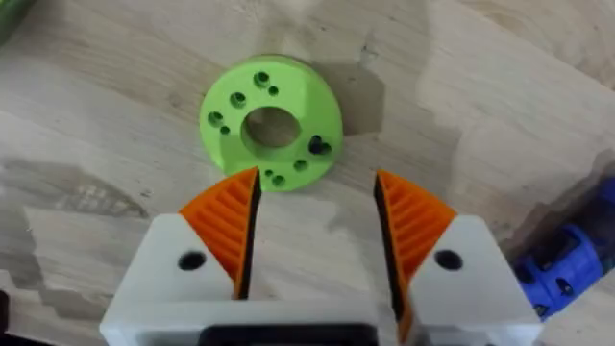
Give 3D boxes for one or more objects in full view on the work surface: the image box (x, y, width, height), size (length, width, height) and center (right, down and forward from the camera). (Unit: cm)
1. green object: [200, 56, 143, 135], [8.5, 8.3, 2.2], [-2.1, -3.2, 22.3] cm

